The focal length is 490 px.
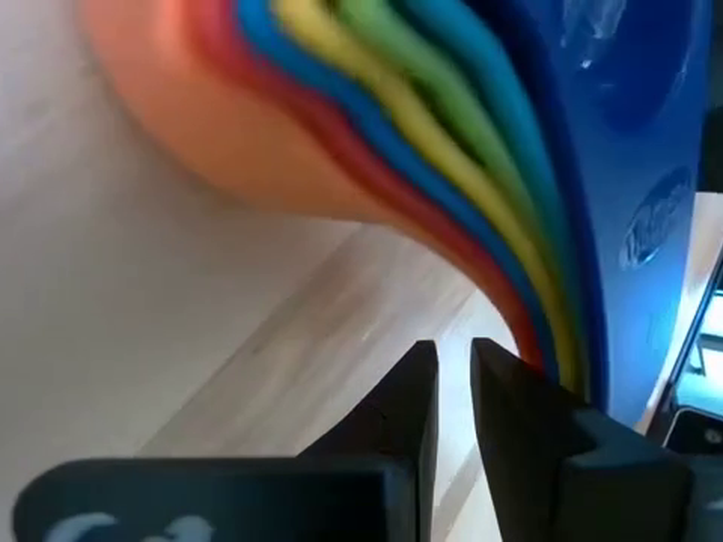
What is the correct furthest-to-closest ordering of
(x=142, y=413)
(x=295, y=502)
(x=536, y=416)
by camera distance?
(x=142, y=413) > (x=536, y=416) > (x=295, y=502)

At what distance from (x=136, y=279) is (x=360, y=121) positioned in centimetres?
4.8

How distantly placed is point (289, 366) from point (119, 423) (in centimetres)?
3.4

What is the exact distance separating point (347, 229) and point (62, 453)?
0.07 metres

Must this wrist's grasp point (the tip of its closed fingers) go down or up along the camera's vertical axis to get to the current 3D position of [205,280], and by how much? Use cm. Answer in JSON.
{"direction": "up", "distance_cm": 1.8}

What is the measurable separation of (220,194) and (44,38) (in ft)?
0.11

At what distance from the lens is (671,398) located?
0.29 m

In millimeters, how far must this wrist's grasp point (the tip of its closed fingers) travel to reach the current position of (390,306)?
26

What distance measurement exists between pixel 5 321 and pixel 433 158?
65mm

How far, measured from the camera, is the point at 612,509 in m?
0.04

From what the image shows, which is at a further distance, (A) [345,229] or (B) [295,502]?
(A) [345,229]

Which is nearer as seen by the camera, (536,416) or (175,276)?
(536,416)

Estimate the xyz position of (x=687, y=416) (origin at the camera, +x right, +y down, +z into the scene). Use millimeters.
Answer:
(193, 86, 268)

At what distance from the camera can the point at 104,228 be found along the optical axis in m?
0.08

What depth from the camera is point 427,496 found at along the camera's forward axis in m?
0.07

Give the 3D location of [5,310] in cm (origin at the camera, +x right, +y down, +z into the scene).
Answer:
(-5.1, 0.6, 7.4)

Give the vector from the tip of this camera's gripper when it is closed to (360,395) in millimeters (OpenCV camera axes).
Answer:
(-21, 11, 16)

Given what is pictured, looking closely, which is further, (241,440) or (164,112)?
(241,440)

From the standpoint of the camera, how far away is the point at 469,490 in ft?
0.54

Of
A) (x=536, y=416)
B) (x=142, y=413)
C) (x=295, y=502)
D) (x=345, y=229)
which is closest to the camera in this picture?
(x=295, y=502)

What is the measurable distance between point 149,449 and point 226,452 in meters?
0.01

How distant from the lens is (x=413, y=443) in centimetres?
6.1

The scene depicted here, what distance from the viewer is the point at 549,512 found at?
2.36 inches

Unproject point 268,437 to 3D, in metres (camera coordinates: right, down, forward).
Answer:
(-0.020, 0.036, 0.107)

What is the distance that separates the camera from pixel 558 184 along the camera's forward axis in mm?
62

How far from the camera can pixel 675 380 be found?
30.1 cm

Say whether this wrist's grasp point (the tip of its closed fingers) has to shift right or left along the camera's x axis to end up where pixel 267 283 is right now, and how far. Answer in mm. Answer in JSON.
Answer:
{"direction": "left", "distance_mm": 40}
